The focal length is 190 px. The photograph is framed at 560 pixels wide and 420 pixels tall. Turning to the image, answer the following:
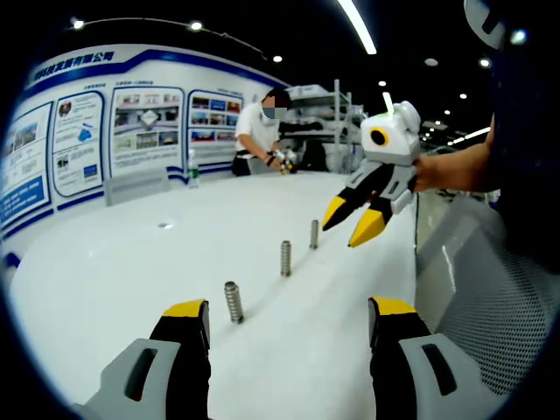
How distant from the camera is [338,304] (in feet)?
0.718

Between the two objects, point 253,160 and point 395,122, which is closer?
point 395,122

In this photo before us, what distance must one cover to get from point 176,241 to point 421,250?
1.779 feet

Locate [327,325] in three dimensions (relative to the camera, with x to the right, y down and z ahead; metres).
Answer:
(0.051, 0.131, 0.186)

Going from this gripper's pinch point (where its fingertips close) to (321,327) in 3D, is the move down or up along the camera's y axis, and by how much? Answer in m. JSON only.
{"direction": "down", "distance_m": 0.074}

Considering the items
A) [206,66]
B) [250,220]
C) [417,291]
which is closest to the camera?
[417,291]

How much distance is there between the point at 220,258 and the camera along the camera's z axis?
322 mm

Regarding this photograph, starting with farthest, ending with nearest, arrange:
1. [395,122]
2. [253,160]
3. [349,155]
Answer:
[349,155]
[253,160]
[395,122]

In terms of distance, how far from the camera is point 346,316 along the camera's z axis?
0.198 m

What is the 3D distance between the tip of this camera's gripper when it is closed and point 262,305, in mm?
124

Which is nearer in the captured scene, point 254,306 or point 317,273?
point 254,306

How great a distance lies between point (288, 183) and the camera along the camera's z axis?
1105mm

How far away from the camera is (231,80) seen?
2184 millimetres

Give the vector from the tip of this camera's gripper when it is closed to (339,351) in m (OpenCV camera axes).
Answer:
(0.055, 0.086, 0.034)

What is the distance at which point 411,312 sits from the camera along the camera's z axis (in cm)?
7.4

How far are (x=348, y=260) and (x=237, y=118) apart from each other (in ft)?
9.299

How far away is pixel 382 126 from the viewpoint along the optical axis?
18.4cm

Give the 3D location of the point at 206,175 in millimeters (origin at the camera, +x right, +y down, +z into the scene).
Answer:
(-1101, -548, 2401)

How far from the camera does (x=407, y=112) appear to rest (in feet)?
0.545

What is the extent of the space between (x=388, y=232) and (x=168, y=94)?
2511 mm

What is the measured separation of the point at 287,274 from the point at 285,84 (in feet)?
12.953

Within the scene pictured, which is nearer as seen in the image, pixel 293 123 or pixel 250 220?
pixel 250 220

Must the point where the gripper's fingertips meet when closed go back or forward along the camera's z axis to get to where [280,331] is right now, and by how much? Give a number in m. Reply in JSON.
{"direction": "forward", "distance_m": 0.065}

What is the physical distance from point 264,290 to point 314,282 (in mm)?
77

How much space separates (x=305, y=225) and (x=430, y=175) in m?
0.330

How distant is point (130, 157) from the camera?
1.450 meters

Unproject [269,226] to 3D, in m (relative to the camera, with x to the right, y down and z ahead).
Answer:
(-0.038, 0.030, 0.477)
